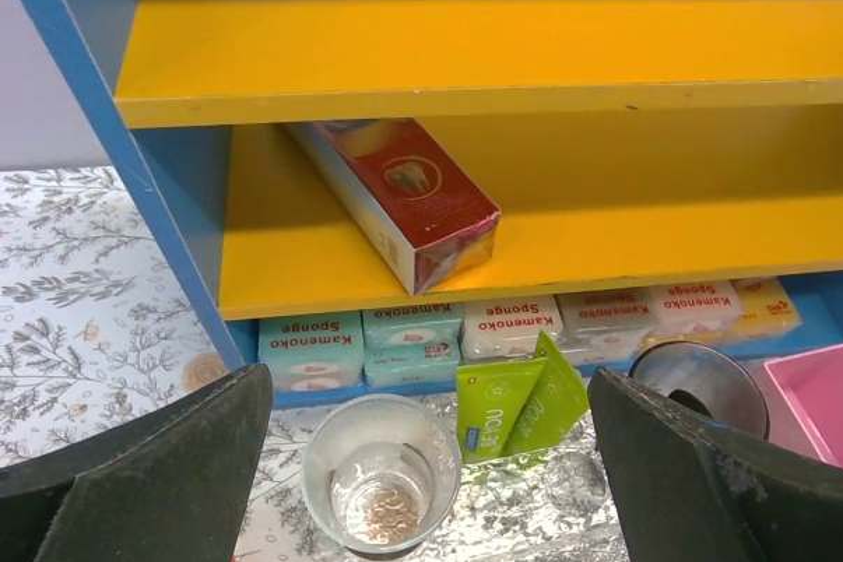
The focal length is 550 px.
Robot, how far are your fingertips from the pink bin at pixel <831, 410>? Answer in a sentence.
The distance separating the pink bin from the fingertips is 15.9 inches.

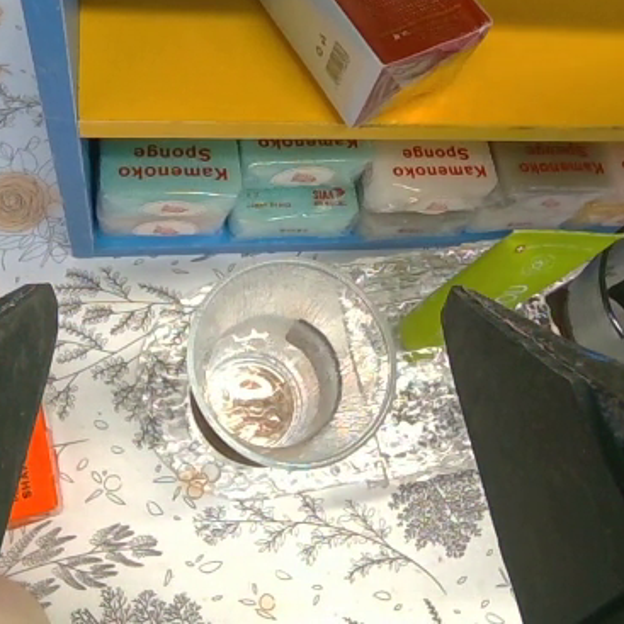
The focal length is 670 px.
Robot, how far are your fingertips from the lime-green toothpaste tube? Answer in a sentence.
The distance separating the lime-green toothpaste tube from the fingertips is 6.3 inches.

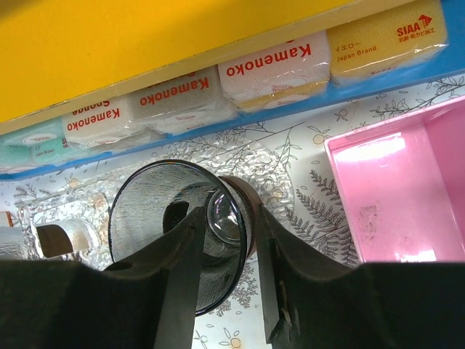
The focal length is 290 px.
Robot, how far are your fingertips from the pink bin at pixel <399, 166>? Answer in a sentence.
The distance separating the pink bin from the fingertips is 5.6 inches.

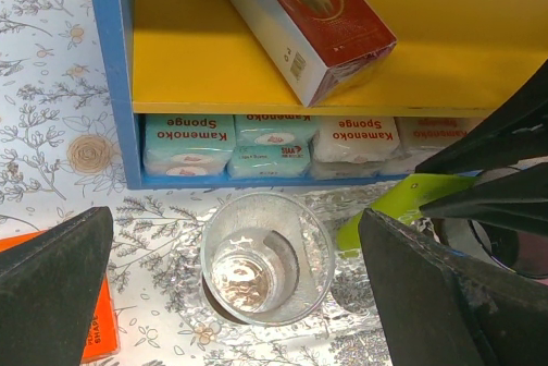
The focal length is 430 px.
Robot, how far are your fingertips from the orange box at pixel <102, 338>? Answer in a sentence.
The distance separating the orange box at pixel <102, 338> from the fingertips is 8.3 inches.

